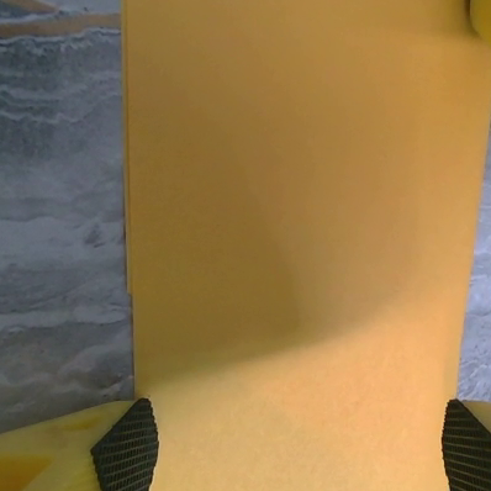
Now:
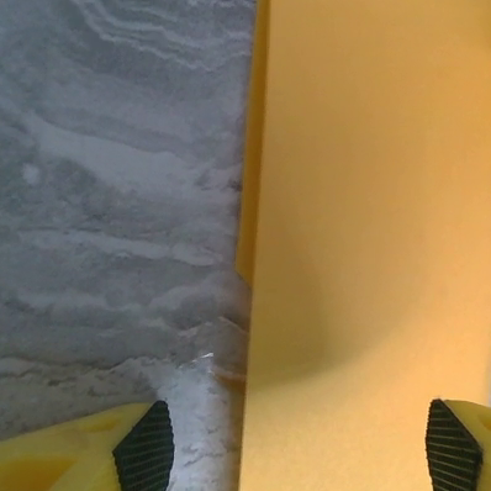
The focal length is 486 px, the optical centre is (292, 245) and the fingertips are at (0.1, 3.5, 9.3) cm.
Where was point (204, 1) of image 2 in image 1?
[52, 47]
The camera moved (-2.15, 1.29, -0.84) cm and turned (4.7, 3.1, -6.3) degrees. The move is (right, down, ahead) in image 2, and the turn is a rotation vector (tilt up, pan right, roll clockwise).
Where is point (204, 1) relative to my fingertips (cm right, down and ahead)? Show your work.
Match in image 1: (52, 47)
Lens distortion: small
Without the rotation = (52, 47) rotated by (-4.7, -3.1, 6.3) degrees = (48, 61)
Disparity in x = 48 - 204 = -156 px
Pixels from centre = 48 - 292 = -244 px
Depth = (focal length × move right - pixels from centre × move ahead) / disparity = (486 × (-2.15) - (-244) × (-0.84)) / (-156) = (-1044.9 - 204.96) / (-156) = -1249.86 / (-156) = 8.0 cm
Right of the camera = (x - centre x) × depth / focal length = (204 - 292) × 8.0 / 486 = -1.4 cm
Down from the camera = (y - centre y) × depth / focal length = (1 - 245) × 8.0 / 486 = -4.0 cm
Offset = (right, down, depth) - fingertips = (-1.4, -4.0, 8.0) - (0.1, 3.5, 9.3) = (-1.5, -7.5, -1.3) cm
Between the fingers? no
